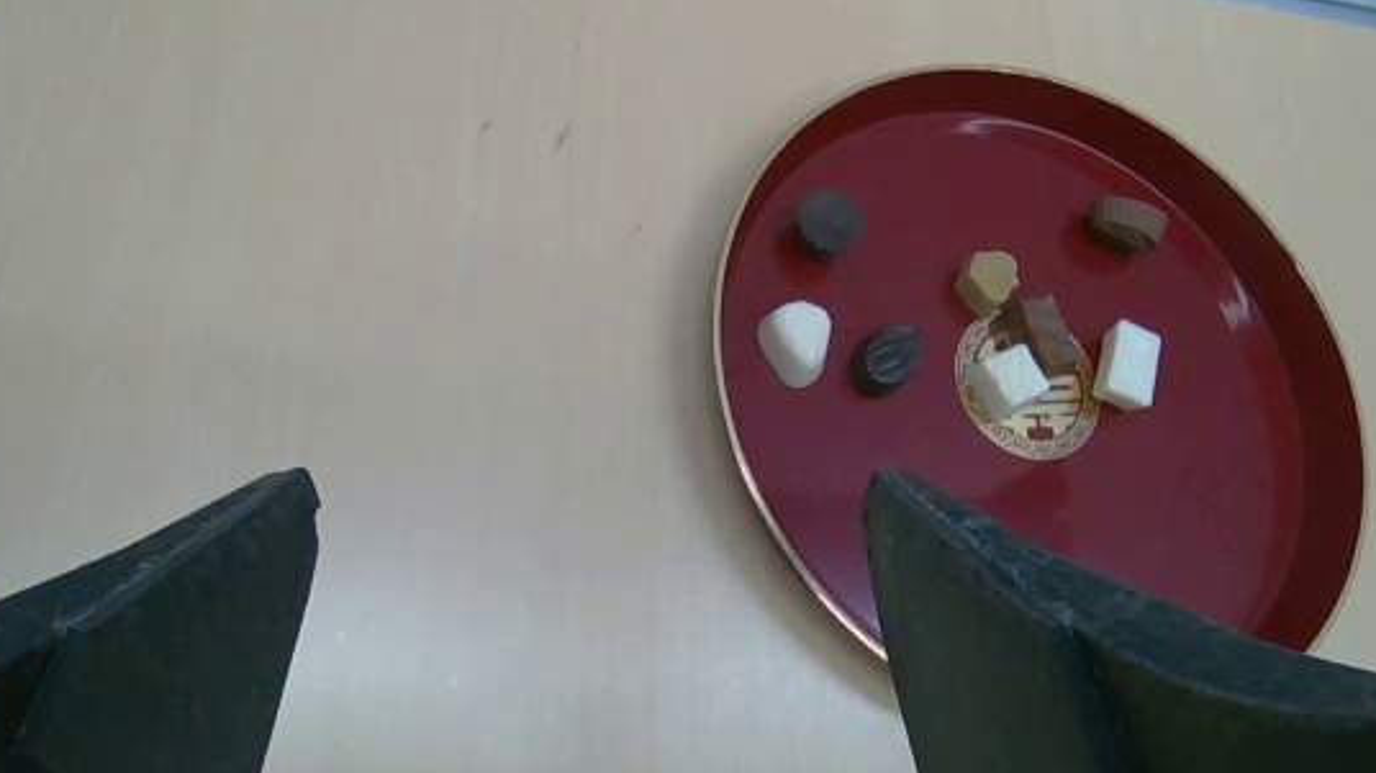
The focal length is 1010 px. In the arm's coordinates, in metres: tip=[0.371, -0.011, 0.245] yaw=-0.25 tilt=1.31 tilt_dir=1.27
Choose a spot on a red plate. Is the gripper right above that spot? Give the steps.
Red plate: at (1218, 499)
Spot straight below the gripper: (490, 679)
Error right in the image ≈ 0.315 m
Error up in the image ≈ 0.081 m
Image right, in the arm's axes = (cos(yaw), sin(yaw)) = (cos(-0.25), sin(-0.25)) = (0.969, -0.247)
Image up, in the arm's axes = (-sin(yaw), cos(yaw)) = (0.247, 0.969)
Move = error right · image right + error up · image up = 0.315 · (0.969, -0.247) + 0.081 · (0.247, 0.969) = (0.325, 0.001) m
Target = tip + move = (0.371, -0.011) + (0.325, 0.001) = (0.696, -0.010) m
Distance to move = √(0.325² + 0.001²) = 0.325 m
Lined up (within 0.02 m)? 0.325 ≥ 0.02, so no
